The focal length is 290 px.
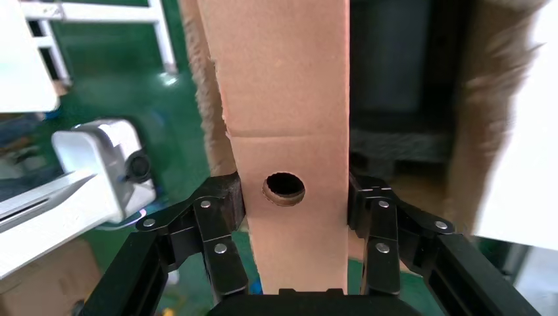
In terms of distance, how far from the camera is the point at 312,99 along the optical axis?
12.0cm

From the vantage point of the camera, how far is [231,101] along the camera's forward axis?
0.125 m

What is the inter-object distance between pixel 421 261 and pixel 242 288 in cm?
7.7

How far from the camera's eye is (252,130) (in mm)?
131

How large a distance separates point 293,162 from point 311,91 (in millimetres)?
35

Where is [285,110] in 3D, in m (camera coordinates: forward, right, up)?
(0.124, 0.003, 0.022)

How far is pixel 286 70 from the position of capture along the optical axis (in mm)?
116

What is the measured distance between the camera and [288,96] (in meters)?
0.121

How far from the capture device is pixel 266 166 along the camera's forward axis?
13.8 centimetres

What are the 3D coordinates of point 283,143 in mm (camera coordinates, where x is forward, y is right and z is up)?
(131, 2, 8)

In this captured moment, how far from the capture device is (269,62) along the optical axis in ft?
0.378

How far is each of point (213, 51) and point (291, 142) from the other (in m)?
0.051

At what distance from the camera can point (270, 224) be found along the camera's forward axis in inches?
6.09

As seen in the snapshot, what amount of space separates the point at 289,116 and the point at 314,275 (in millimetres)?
98

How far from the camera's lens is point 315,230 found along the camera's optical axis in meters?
0.153

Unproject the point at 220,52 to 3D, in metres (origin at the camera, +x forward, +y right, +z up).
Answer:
(0.116, -0.024, 0.044)
